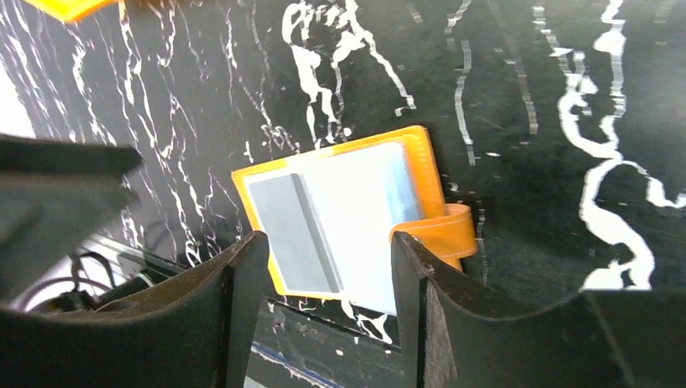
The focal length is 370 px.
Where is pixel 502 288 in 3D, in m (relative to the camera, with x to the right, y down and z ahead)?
(0.080, 0.047, 0.185)

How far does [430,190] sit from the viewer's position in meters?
0.18

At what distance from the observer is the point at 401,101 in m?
0.18

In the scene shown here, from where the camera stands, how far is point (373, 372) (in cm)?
27.7

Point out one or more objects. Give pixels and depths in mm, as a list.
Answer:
- strap (450, 231): 172 mm

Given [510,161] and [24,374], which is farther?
[510,161]

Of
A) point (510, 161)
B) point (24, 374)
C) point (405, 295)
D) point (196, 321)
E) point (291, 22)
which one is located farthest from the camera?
point (291, 22)

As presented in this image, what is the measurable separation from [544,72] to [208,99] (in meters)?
0.22

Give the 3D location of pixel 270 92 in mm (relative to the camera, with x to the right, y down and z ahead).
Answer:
(-45, -63, 233)

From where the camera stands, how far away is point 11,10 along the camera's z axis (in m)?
0.44

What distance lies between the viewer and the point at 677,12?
115 millimetres

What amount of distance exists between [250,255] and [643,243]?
0.486 ft

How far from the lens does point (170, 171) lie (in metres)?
0.35

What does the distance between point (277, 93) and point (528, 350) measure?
0.21 m

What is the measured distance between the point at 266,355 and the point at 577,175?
0.32 meters

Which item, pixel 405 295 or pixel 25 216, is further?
pixel 25 216

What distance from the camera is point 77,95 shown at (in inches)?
16.33

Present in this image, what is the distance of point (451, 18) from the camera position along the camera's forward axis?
15.5cm
